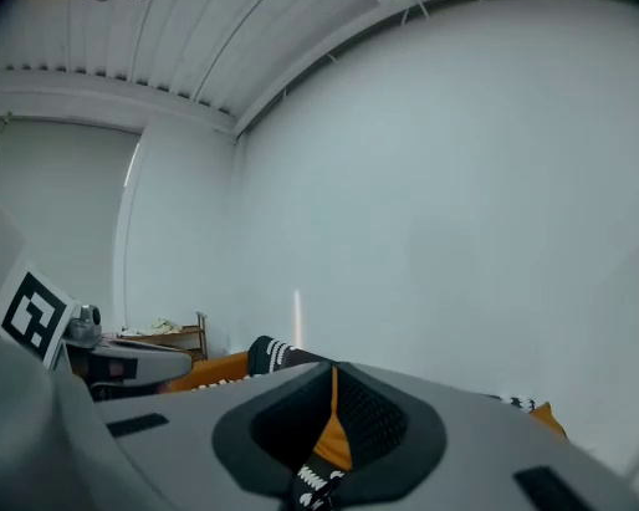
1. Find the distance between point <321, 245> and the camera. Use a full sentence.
The depth of point <321, 245> is 1.044 m.
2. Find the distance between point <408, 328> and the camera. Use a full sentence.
The depth of point <408, 328> is 0.674 m.
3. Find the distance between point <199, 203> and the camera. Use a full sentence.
The depth of point <199, 203> is 1.714 m.
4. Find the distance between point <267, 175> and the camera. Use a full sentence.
The depth of point <267, 175> is 1.535 m.
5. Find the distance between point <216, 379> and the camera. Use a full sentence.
The depth of point <216, 379> is 1.187 m.
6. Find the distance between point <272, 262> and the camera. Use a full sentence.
The depth of point <272, 262> is 1.335 m.
